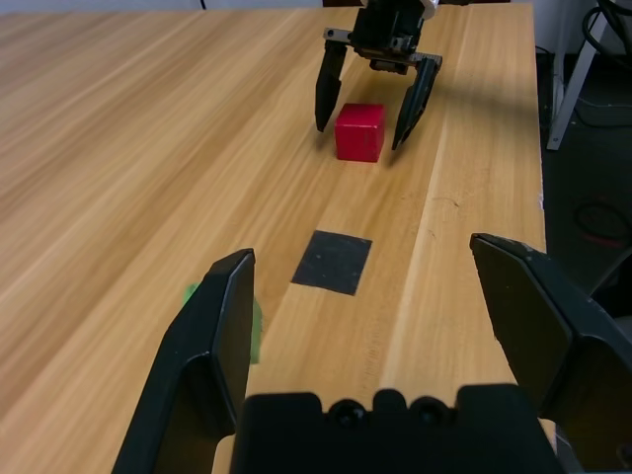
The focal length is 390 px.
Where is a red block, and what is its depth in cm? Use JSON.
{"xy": [360, 120], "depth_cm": 35.0}
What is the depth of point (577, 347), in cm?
7.5
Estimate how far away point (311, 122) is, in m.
0.428
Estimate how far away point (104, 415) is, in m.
0.232
